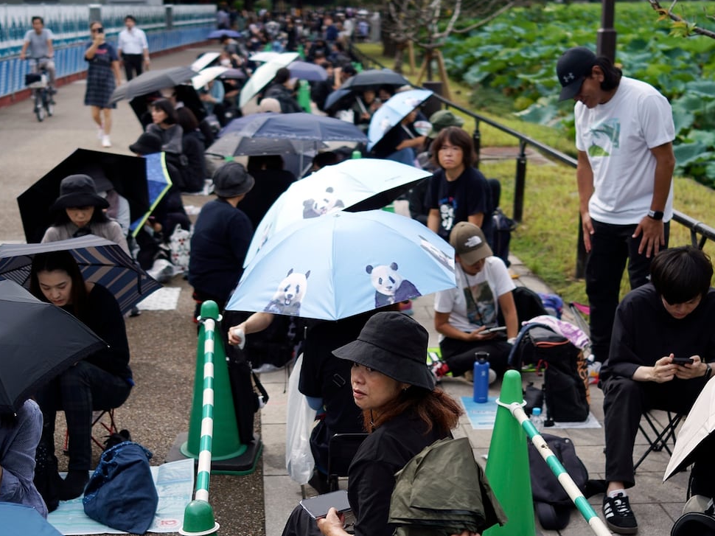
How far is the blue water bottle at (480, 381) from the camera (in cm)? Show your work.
Opposite edges: (482, 352), (479, 403)
Physical size ≈ 35.7 cm
Size in the image = √((482 - 479)² + (403 - 352)²) = 51 px
Focal length ≈ 990 px
Depth = focal length × physical size / size in the image = 990 × 35.7 / 51 = 693.0 cm
